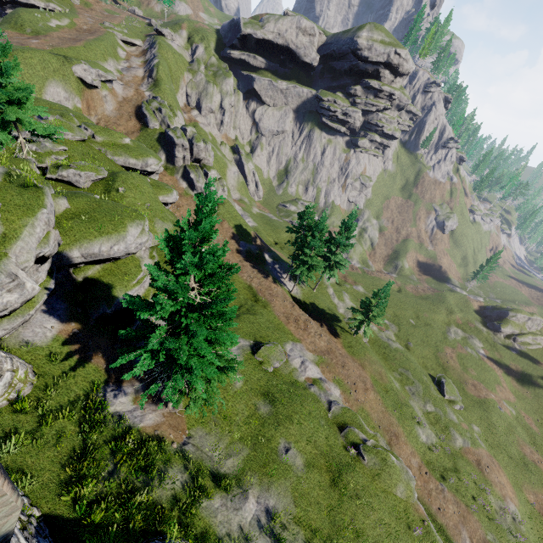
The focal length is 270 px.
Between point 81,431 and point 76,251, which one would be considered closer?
point 81,431

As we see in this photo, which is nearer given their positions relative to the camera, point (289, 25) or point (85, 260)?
point (85, 260)

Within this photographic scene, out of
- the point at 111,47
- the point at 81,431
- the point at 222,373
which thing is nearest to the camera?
the point at 81,431

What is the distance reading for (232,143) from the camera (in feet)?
222

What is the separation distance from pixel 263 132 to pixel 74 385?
7220cm

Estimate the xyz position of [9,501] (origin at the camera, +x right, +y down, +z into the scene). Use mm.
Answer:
(-2282, 2008, 2367)

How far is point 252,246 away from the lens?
42875 millimetres

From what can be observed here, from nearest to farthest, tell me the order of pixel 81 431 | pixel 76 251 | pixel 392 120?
pixel 81 431, pixel 76 251, pixel 392 120

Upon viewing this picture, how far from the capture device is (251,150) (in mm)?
71875

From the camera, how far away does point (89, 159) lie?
26.0 meters

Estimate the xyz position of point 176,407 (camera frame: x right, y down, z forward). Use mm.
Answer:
(-5017, 7222, 14398)

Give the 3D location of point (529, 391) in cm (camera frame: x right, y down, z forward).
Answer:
(4791, 2226, 5034)

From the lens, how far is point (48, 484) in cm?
1009

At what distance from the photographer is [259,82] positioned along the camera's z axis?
67.5 meters

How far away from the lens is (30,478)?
32.5ft

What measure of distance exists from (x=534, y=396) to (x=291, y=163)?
71833 millimetres

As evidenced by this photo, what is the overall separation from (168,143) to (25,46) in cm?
2416

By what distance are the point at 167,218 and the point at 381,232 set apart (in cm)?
6617

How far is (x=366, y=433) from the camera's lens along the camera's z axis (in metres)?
23.4

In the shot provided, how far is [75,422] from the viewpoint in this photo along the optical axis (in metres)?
12.4

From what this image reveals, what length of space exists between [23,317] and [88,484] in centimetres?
828

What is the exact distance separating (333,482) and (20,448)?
58.1 ft

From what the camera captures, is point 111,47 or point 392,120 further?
point 392,120
